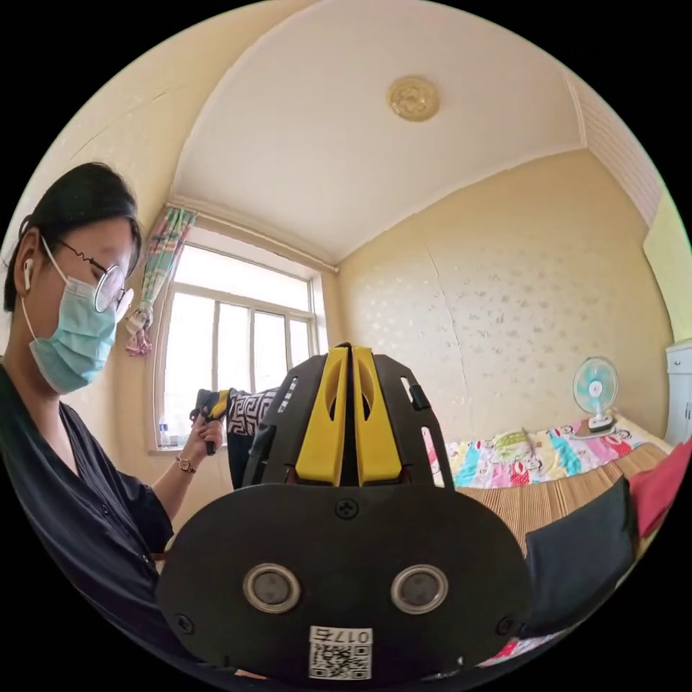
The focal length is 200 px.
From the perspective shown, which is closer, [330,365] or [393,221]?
[330,365]

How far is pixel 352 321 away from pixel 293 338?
29.52 inches

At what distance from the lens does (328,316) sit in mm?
2475

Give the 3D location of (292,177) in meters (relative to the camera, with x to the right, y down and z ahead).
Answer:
(-0.491, -1.682, 1.476)

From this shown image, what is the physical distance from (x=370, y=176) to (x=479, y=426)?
258.8 cm

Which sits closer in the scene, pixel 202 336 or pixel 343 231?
pixel 202 336

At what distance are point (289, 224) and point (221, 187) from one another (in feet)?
2.90

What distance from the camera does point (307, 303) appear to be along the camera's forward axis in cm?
259.8

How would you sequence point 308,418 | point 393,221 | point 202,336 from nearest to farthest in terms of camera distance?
point 308,418 → point 202,336 → point 393,221

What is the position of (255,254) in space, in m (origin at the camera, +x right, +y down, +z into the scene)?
(-0.994, -1.116, 2.006)

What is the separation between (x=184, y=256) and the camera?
150.6 cm

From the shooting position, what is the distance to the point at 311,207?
73.56 inches

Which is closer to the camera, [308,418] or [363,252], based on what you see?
[308,418]

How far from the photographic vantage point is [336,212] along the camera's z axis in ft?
6.52

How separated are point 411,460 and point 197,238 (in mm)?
2433

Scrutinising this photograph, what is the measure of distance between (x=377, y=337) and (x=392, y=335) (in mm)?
187

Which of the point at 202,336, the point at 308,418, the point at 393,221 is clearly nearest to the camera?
the point at 308,418

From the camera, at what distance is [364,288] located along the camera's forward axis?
7.982 ft

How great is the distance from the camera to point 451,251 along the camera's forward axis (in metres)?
1.77

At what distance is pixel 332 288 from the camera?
2.63 metres

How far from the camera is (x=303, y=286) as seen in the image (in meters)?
2.61

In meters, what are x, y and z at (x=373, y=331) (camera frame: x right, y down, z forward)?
(0.343, -0.250, 2.308)

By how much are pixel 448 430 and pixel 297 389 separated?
1.95m
